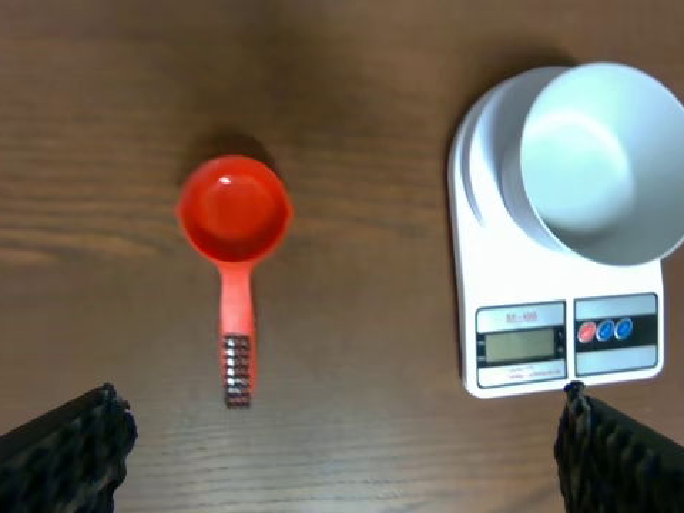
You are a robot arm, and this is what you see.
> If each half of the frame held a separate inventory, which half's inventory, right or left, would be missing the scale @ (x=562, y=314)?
Left
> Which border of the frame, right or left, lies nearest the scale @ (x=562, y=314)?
Right
